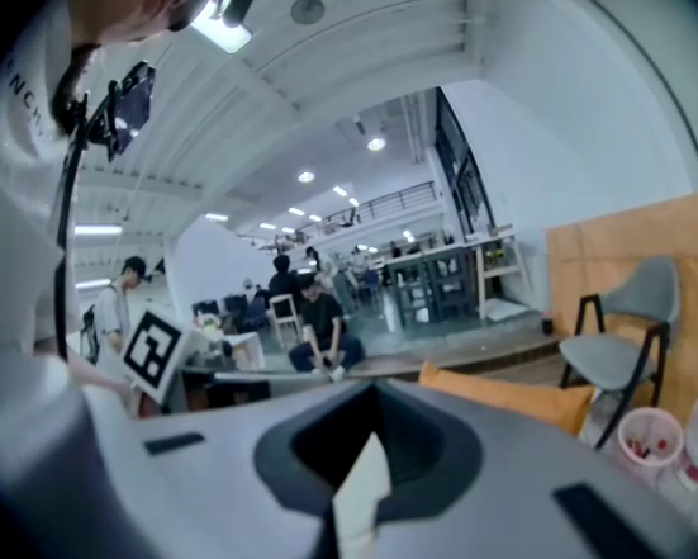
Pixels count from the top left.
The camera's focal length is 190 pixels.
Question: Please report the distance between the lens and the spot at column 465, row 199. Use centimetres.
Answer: Roughly 421.6 cm.

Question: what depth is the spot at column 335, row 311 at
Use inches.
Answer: It's about 76.2 in away.

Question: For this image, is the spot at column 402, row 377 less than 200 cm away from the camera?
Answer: yep

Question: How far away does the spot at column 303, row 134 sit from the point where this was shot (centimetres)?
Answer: I'd estimate 179.4 cm.

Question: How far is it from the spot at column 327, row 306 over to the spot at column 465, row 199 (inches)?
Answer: Straight line: 181.0 in.

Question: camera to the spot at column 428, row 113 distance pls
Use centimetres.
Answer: That's 399.2 cm.

